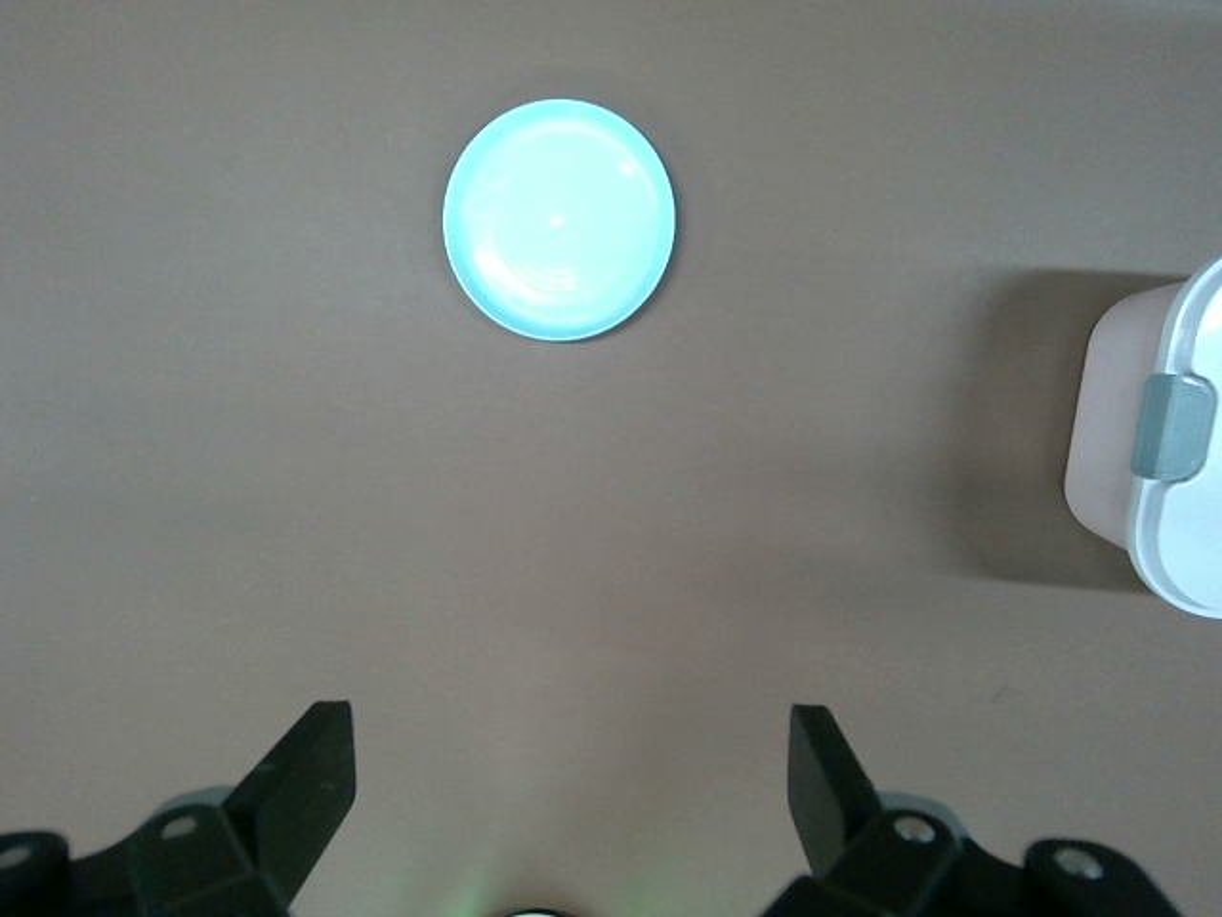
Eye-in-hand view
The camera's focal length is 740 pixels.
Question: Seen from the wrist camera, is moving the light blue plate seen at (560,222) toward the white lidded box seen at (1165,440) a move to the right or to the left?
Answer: right

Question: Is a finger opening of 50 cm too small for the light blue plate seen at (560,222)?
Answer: no

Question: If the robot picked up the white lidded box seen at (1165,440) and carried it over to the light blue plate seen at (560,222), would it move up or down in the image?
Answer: up

